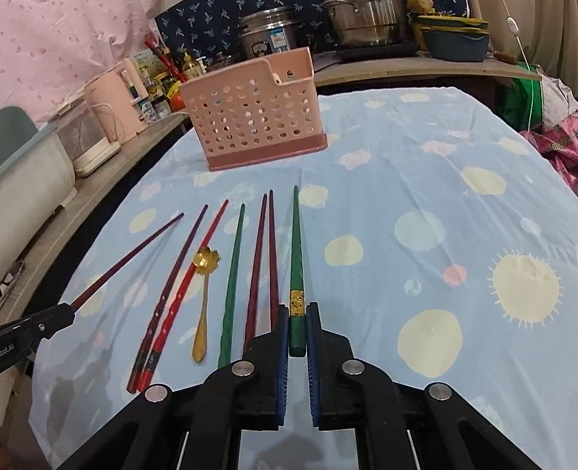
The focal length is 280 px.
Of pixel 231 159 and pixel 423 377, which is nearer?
pixel 423 377

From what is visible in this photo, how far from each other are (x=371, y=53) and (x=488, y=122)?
57.0 cm

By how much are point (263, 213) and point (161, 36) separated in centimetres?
142.4

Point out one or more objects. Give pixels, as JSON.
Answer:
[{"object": "gold band", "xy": [297, 304]}]

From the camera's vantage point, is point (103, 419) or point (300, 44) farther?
point (300, 44)

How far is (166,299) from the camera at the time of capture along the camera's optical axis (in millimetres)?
249

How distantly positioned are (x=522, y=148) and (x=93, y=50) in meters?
1.320

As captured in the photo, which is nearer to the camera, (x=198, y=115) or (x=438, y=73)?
(x=198, y=115)

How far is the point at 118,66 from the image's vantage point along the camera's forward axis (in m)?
0.617

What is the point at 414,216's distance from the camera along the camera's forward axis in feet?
0.785

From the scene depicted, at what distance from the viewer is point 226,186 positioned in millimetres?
372

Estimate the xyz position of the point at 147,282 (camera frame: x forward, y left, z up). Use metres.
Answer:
(0.276, 0.155, -0.051)

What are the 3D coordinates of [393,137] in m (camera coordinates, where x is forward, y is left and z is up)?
(0.359, -0.145, 0.138)

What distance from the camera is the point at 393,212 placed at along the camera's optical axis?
9.91 inches

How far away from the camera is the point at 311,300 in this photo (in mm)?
208

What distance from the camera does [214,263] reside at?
0.264 metres

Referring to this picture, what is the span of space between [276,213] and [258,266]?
0.073 metres

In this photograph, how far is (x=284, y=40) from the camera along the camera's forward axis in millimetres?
842
